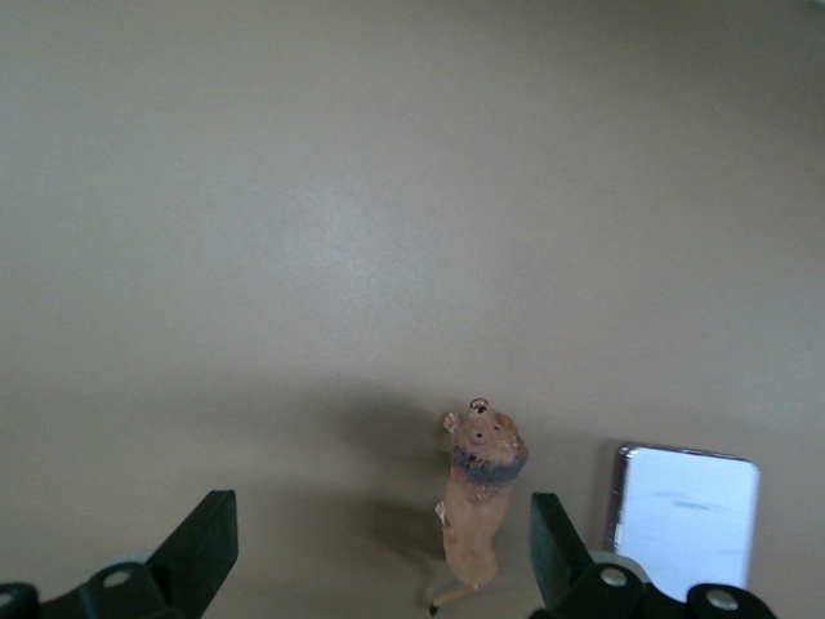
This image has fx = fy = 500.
**Question:** Which vertical rule-of-thirds line is the phone located at (683,517) farther from: right or left? Format: JSON
**Answer:** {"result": "left"}

**Question:** A hand sweeping in sideways from the left side of the frame would come level with which one first, the lion located at (477,517) or the phone located at (683,517)? Format: JSON
**Answer:** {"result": "the lion"}

